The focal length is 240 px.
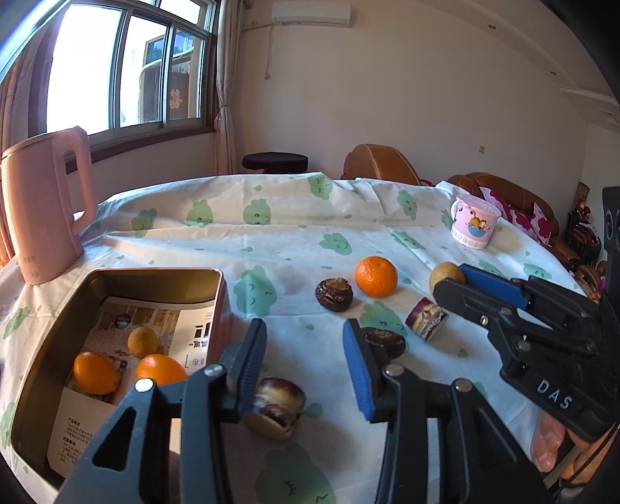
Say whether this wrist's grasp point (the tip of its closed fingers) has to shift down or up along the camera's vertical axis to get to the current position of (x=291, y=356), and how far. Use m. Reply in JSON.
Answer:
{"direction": "down", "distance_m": 0.036}

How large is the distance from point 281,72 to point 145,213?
2.40 meters

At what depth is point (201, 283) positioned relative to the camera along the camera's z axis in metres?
0.19

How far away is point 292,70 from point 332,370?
2.61 m

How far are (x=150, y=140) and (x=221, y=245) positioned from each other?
4.703ft

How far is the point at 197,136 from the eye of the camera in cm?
167.1

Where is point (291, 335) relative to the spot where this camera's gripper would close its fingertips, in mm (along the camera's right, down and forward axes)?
(-9, 24, 60)

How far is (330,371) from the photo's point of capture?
0.17 meters

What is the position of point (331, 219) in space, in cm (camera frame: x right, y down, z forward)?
(4.6, -7.6, 38.2)

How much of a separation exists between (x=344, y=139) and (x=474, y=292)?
2461 millimetres

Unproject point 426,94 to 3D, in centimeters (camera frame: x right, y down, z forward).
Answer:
(128.4, -178.4, 174.9)

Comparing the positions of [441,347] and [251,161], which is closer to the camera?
[441,347]

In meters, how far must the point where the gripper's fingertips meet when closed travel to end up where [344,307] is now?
0.10

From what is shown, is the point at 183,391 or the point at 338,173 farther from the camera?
the point at 338,173

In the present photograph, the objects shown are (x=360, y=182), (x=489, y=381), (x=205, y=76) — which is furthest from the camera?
(x=205, y=76)

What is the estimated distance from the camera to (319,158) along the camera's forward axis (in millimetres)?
2301

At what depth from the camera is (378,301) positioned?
237 mm

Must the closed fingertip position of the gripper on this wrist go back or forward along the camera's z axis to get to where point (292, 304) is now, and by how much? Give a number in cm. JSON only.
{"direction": "forward", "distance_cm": 9.4}

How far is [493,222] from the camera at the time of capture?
336 millimetres

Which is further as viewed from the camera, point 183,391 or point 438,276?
point 438,276

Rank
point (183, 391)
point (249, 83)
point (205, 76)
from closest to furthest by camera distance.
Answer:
point (183, 391), point (205, 76), point (249, 83)

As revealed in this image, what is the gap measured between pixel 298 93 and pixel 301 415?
256.7cm

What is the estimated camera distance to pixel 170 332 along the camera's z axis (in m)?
0.18

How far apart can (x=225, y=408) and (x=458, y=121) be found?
116.48 inches

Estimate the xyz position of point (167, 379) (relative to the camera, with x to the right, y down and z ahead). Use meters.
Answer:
(-0.083, 0.070, 0.115)

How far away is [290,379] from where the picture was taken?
157mm

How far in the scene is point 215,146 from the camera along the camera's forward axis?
1984 mm
